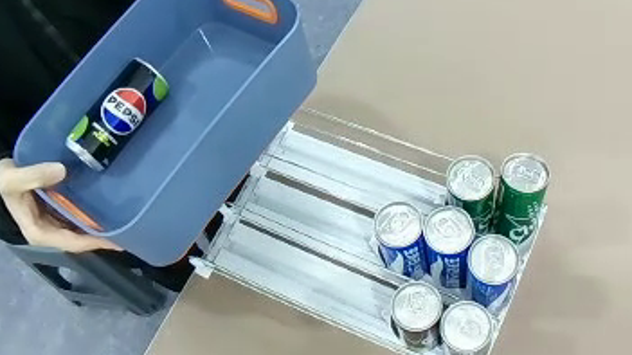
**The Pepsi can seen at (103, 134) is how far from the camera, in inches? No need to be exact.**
24 inches

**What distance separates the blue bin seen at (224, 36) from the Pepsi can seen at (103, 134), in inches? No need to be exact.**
7 inches

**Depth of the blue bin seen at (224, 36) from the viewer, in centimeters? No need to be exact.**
70 centimeters

